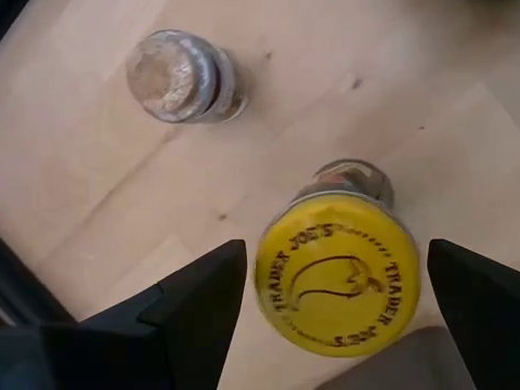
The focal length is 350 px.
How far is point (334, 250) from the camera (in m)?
0.094
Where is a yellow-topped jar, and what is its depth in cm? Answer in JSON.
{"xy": [336, 284], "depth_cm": 9.5}
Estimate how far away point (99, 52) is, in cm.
20.5
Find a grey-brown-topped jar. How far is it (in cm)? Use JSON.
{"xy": [174, 79], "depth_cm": 14.2}
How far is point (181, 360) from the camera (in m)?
0.064
